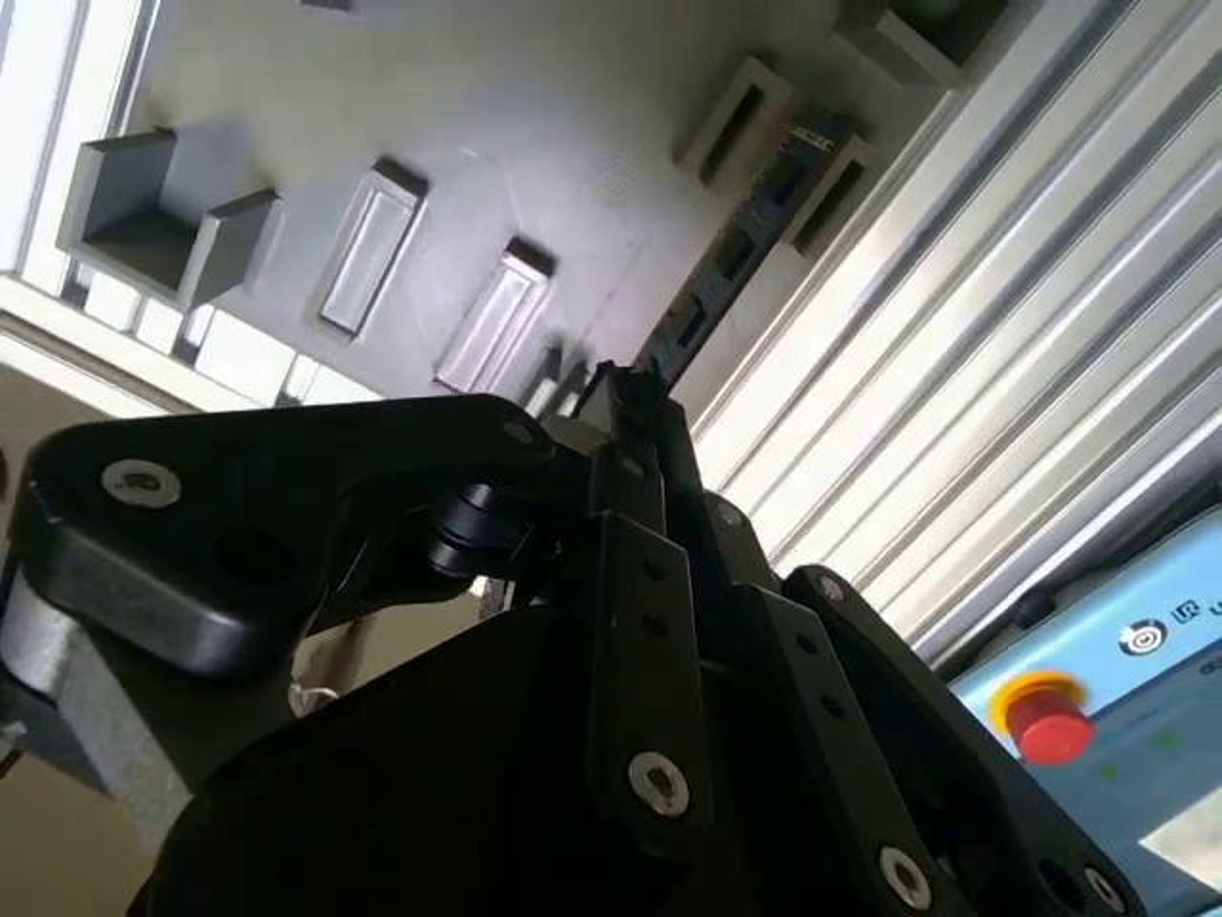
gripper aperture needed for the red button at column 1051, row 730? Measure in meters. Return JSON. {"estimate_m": 0.026}
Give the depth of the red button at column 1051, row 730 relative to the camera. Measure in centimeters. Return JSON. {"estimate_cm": 28.9}
